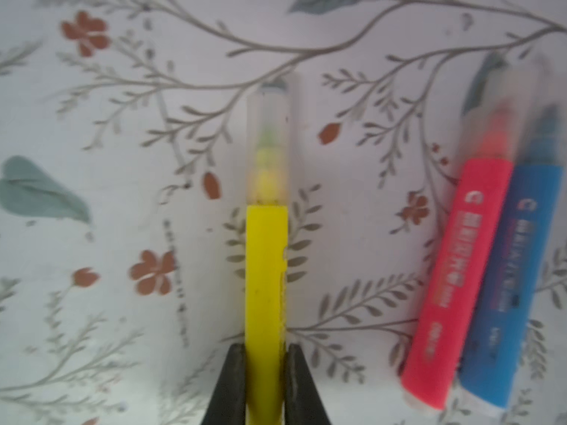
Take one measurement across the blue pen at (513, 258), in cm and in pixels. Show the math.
Physical size ≈ 12.1 cm
Opposite edges: (478, 408), (551, 103)
Apparent size = sqrt((551 - 478)^2 + (408 - 103)^2) = 314 px
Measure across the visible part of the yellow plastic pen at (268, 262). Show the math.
Physical size ≈ 1.4 cm
Opposite edges: (245, 262), (286, 262)
Apparent size = 286 - 245 = 41 px
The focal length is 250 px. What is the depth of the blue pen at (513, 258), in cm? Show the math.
Depth = focal length * physical size / apparent size = 250 * 12.1 / 314 = 9.6 cm
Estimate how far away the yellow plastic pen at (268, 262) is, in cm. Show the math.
Depth = focal length * physical size / apparent size = 250 * 1.4 / 41 = 8.5 cm
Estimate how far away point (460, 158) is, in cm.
10.6
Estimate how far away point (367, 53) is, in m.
0.100
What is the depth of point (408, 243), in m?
0.105
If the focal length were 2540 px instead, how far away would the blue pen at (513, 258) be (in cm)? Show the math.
Depth = focal length * physical size / apparent size = 2540 * 12.1 / 314 = 97.9 cm
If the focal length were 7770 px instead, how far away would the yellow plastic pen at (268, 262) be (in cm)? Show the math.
Depth = focal length * physical size / apparent size = 7770 * 1.4 / 41 = 265.3 cm
